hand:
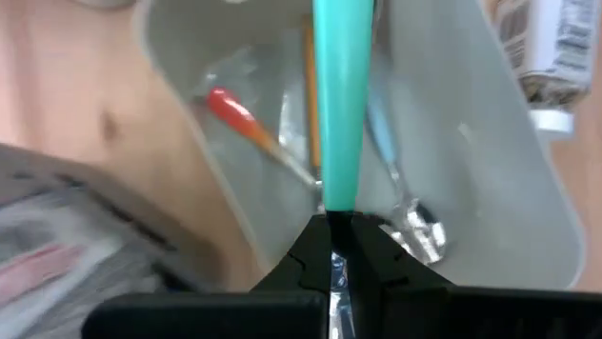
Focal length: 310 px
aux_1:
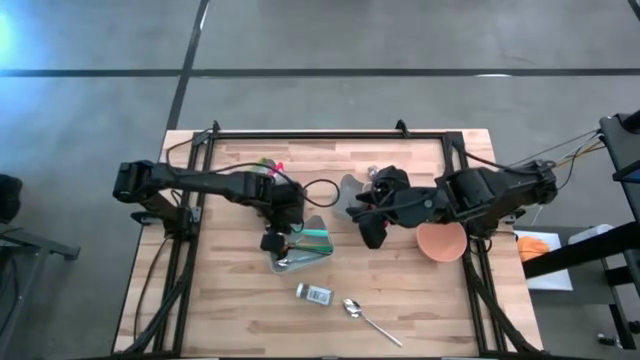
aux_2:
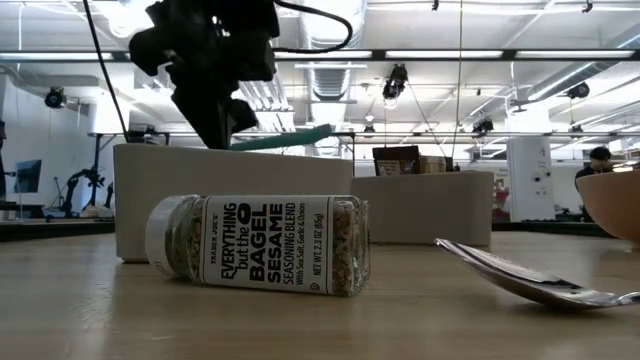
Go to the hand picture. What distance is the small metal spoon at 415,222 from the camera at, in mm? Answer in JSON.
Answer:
{"answer_mm": 199}
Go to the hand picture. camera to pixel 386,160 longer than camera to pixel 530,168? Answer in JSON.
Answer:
{"answer": true}
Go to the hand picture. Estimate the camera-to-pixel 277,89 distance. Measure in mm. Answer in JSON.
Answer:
{"answer_mm": 197}
